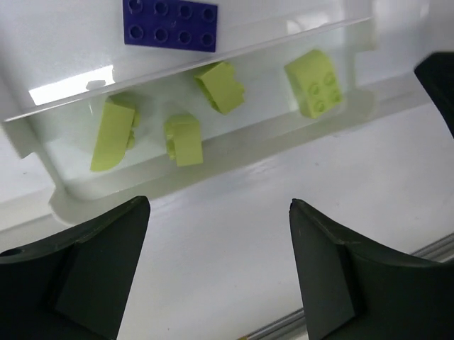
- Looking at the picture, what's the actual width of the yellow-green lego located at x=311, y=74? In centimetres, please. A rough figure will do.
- Approximately 4 cm.
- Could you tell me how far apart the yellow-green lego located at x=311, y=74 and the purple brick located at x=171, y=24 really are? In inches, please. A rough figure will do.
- Roughly 4 in.
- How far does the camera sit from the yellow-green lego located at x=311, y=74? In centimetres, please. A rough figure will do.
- The depth is 22 cm.
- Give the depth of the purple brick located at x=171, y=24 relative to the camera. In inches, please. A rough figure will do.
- Looks like 7 in.
